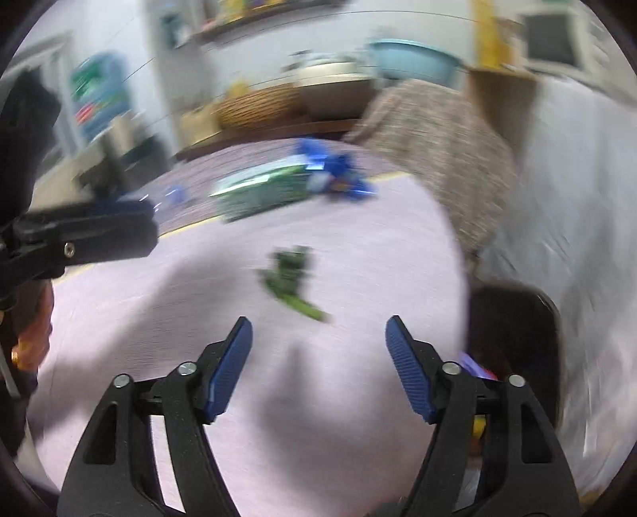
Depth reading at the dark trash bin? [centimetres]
approximately 35.9 cm
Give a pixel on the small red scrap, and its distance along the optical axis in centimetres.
not visible
